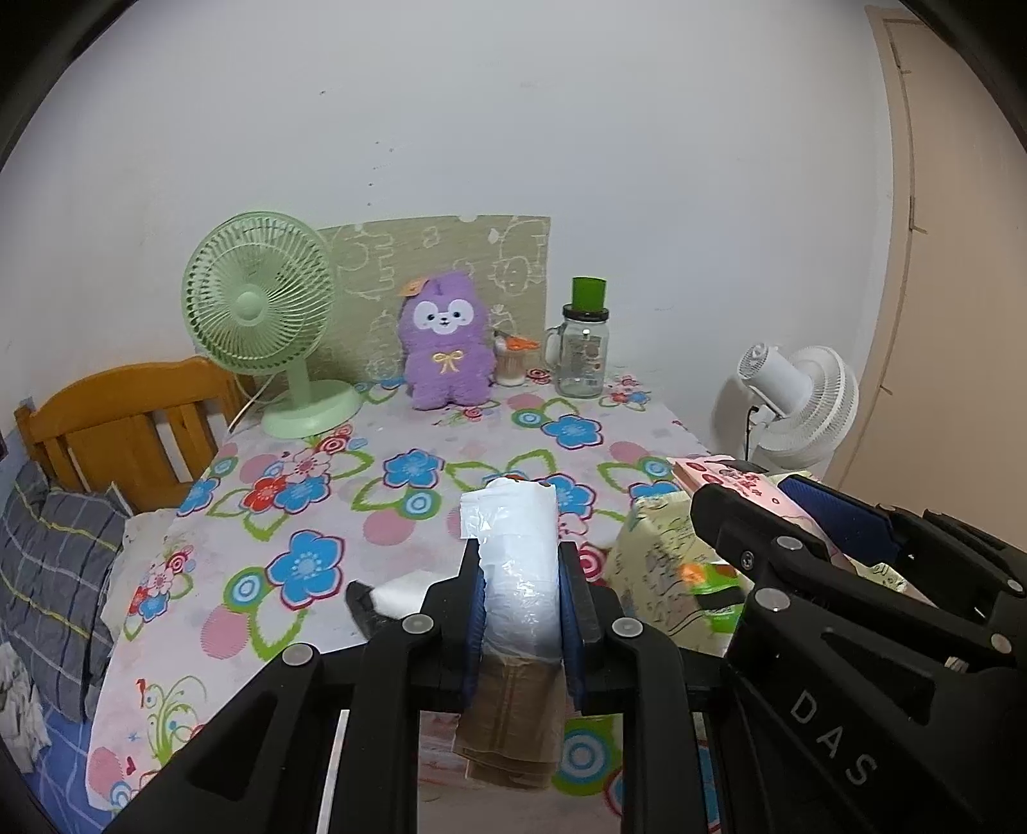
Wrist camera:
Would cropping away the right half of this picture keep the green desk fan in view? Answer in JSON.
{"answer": "yes"}
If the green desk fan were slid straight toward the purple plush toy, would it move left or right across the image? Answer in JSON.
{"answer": "right"}
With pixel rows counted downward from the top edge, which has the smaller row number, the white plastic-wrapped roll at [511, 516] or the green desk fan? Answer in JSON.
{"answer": "the green desk fan"}
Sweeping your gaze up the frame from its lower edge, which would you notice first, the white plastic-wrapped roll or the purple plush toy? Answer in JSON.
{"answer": "the white plastic-wrapped roll"}
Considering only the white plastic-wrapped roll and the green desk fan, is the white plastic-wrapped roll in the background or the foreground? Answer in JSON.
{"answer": "the foreground"}
